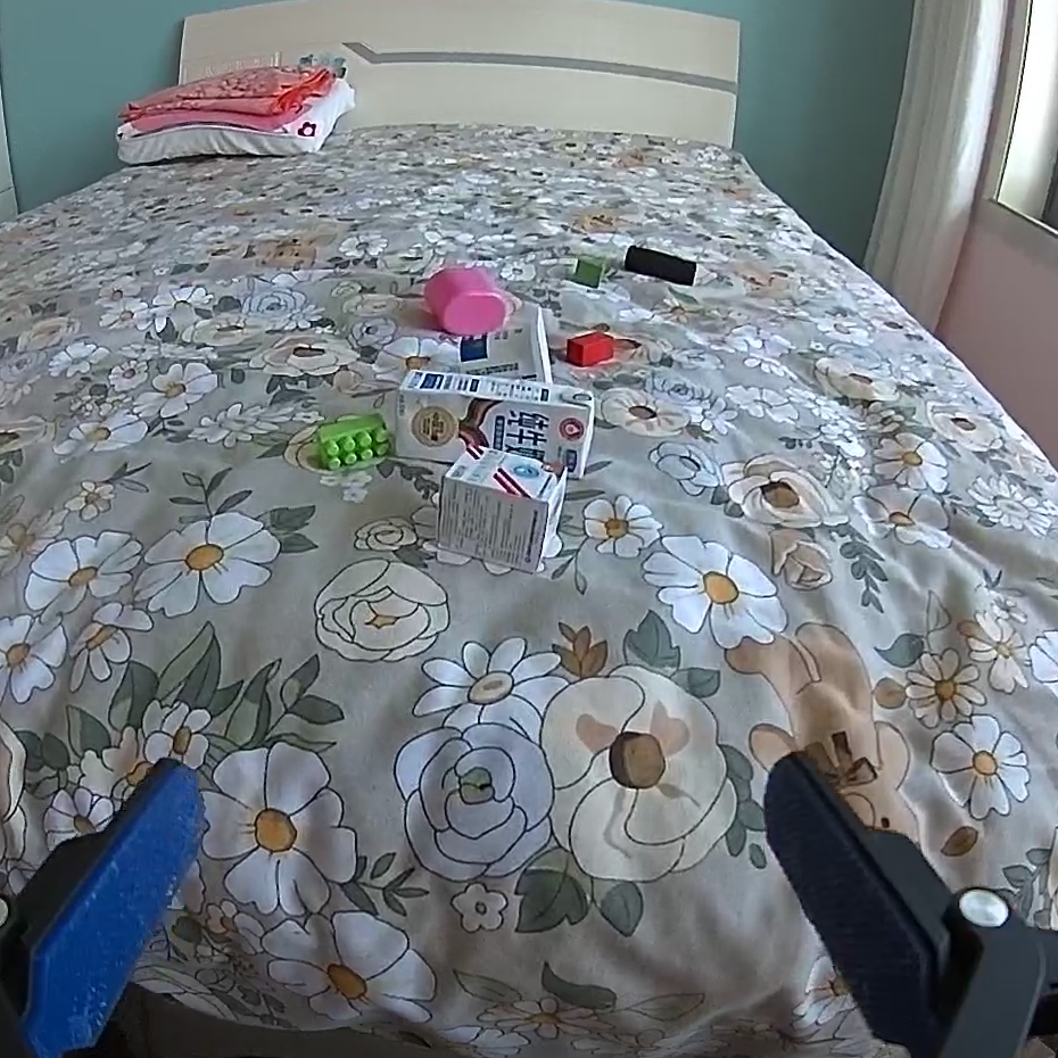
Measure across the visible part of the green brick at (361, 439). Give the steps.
Actual size ≈ 4.6 cm
Endpoints: (317, 447), (389, 435)
Size in the image = √((389 − 317)² + (447 − 435)²) = 73 px
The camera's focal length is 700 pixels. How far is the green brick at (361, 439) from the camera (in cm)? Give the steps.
Distance = focal length × actual size ÷ size in the image = 700 × 4.6 ÷ 73 = 44.1 cm
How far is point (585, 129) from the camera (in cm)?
178.2
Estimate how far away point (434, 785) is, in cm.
27.6
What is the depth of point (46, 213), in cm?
124.7
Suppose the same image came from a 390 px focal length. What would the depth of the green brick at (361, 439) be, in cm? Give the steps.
Distance = focal length × actual size ÷ size in the image = 390 × 4.6 ÷ 73 = 24.6 cm
